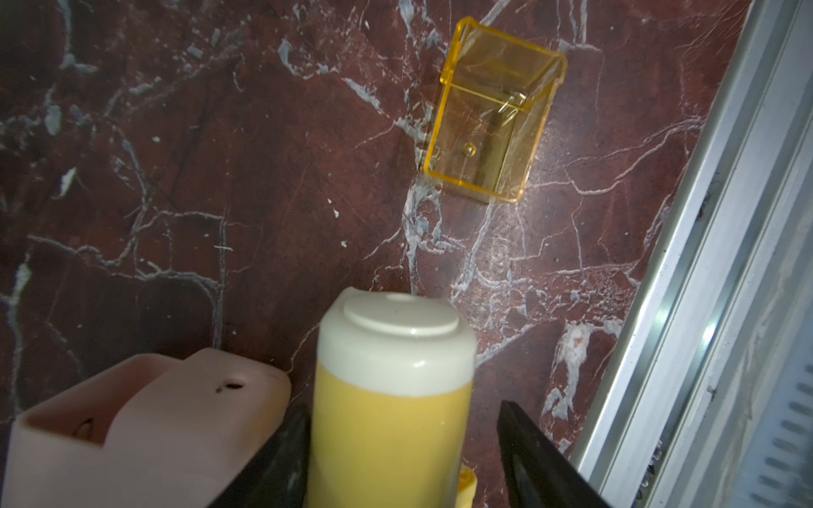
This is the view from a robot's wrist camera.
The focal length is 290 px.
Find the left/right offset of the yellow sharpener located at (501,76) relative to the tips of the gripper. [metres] right by 0.047 metres
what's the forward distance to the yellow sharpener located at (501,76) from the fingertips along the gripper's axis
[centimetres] 10.1 centimetres
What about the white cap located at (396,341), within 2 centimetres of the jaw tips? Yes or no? no
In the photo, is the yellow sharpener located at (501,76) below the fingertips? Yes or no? no
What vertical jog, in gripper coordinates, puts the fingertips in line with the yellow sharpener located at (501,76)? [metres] up by 0.097 metres
